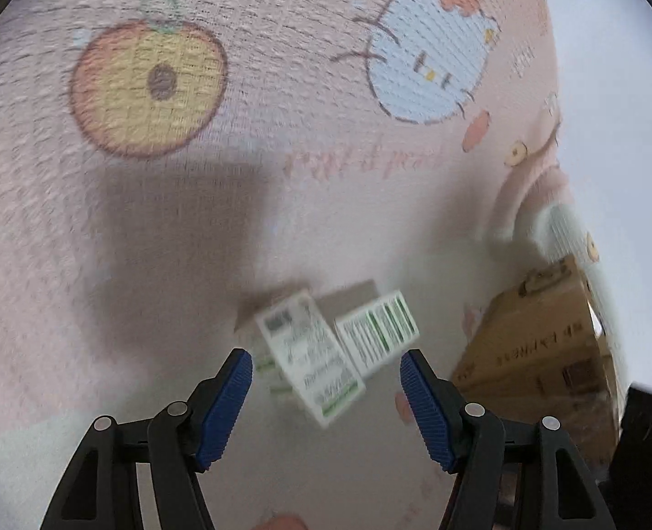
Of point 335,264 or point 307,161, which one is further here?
point 335,264

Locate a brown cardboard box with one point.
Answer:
(541, 347)

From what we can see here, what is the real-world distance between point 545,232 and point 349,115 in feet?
1.57

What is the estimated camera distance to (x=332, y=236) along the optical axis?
0.740ft

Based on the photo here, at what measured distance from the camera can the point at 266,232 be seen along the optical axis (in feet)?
0.58

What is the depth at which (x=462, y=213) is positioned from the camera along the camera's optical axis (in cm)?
38.4

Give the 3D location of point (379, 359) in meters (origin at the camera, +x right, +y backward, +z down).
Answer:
(0.040, -0.201, 0.071)

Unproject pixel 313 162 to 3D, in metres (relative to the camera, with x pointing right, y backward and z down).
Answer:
(-0.008, -0.166, -0.064)

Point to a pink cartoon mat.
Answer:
(154, 251)

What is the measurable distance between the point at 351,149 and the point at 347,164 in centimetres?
1.1

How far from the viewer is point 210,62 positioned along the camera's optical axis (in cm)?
8.4

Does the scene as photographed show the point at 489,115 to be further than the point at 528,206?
No

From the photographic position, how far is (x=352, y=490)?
20.5 cm

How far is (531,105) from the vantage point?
30.1cm

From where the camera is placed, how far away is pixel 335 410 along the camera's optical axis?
164 mm

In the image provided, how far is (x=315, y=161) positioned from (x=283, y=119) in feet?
0.14

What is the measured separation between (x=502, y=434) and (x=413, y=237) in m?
0.28

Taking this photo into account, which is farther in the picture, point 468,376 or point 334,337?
point 468,376

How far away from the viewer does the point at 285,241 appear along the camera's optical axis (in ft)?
0.64
